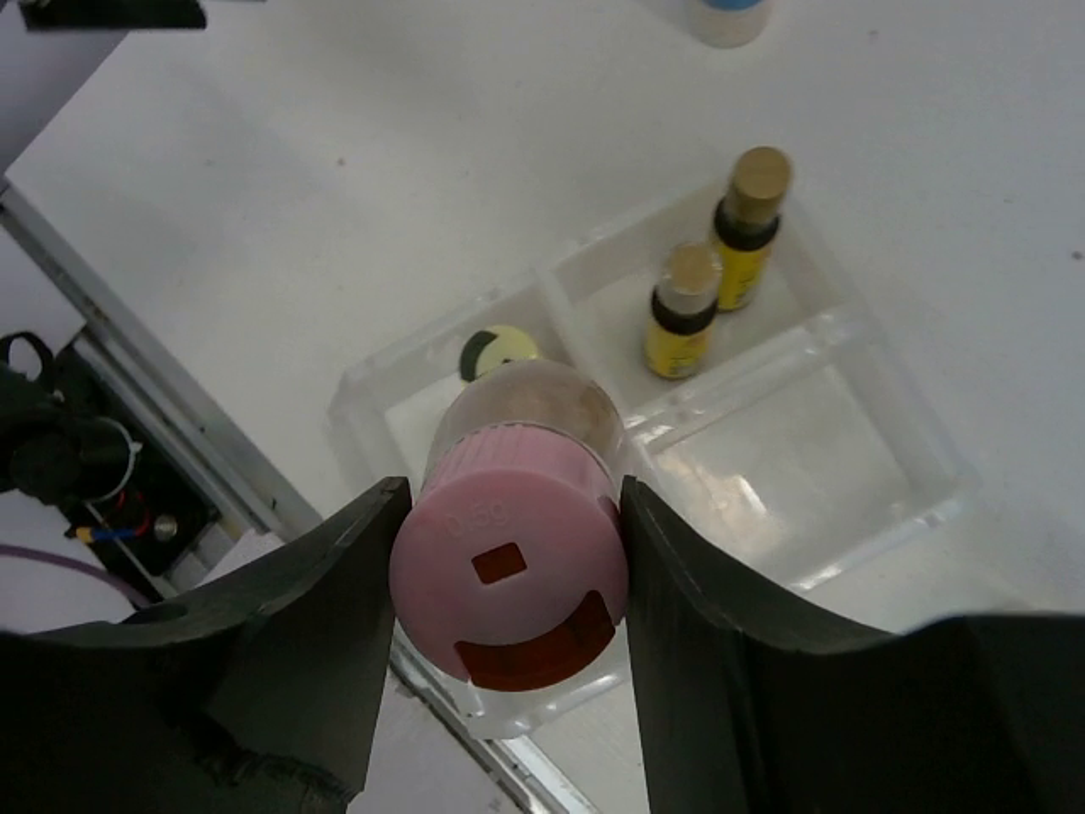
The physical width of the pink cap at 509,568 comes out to 4.3cm.
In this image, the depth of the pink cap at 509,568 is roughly 12.2cm.
